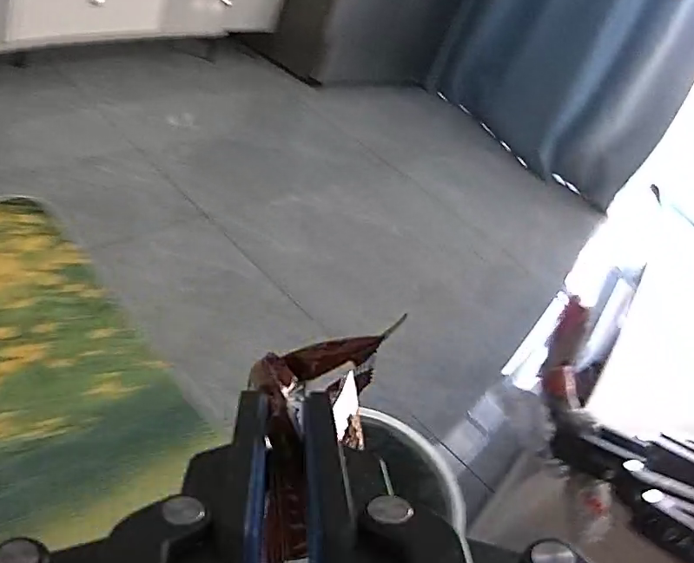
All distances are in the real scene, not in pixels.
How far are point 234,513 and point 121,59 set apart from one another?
6.690 feet

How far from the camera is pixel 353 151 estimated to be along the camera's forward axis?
5.884 feet

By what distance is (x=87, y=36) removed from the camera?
148.2 cm

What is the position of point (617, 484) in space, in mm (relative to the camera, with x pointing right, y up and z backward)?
(133, -97, -222)

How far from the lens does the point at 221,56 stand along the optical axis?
80.82 inches

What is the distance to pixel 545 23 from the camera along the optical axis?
212.9cm

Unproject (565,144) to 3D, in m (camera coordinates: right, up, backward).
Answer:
(1.041, 0.630, -2.309)

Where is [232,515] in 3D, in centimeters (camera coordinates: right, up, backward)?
(-1.8, -3.8, -8.0)

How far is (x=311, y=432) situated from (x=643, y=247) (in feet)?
8.619

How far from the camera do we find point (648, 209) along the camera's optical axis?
2781 mm

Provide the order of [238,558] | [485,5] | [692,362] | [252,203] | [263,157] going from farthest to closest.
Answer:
[485,5]
[263,157]
[252,203]
[692,362]
[238,558]

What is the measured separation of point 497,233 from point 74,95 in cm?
143.9

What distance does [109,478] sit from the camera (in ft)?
0.848

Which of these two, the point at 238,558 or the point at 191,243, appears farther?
the point at 191,243

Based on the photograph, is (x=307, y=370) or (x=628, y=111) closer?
(x=307, y=370)

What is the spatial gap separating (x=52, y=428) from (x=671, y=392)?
2.442 ft

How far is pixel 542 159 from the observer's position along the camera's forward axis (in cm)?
234.6

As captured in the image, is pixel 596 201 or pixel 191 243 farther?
pixel 596 201

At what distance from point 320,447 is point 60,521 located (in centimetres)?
21.3

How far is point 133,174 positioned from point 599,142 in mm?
1991

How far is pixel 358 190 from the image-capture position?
1591mm

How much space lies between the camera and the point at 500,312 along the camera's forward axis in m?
1.402

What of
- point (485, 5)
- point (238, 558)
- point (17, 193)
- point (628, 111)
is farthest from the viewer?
point (485, 5)
